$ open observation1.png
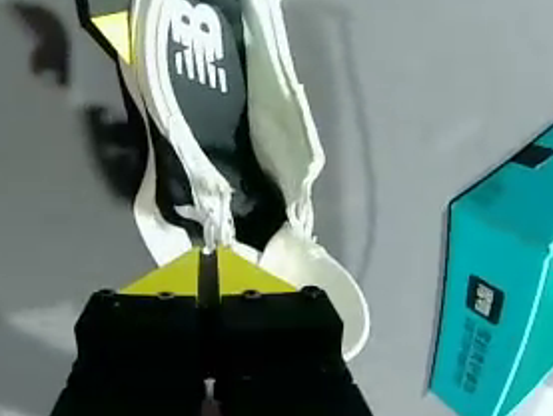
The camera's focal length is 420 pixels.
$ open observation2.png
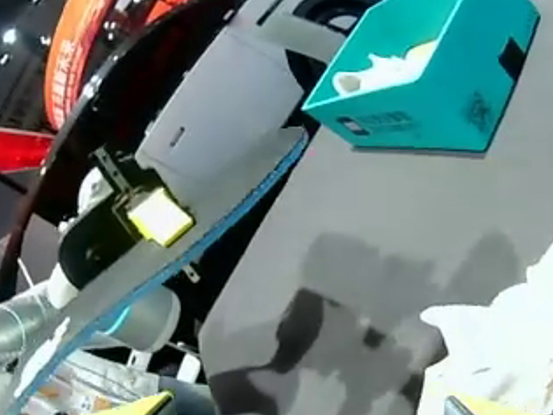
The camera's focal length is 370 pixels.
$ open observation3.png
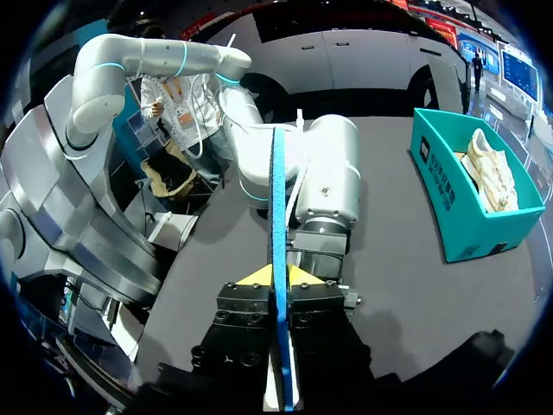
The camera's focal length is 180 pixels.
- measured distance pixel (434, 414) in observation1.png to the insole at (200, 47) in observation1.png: 78.3 cm
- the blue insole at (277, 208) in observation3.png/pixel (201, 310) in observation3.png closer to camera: the blue insole at (277, 208) in observation3.png
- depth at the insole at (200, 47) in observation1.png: 23.3 cm
